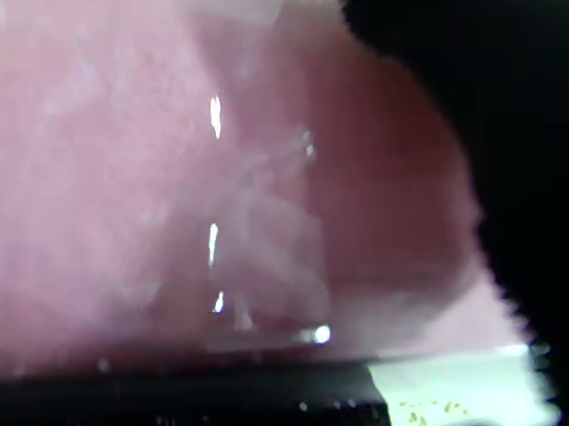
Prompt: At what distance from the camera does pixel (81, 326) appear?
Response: 68mm

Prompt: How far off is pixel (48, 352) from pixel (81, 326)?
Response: 5mm

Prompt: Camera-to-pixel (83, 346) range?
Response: 68mm

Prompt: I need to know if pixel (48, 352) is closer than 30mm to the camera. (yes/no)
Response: no

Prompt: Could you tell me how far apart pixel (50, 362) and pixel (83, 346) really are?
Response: 4mm

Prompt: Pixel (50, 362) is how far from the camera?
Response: 67mm

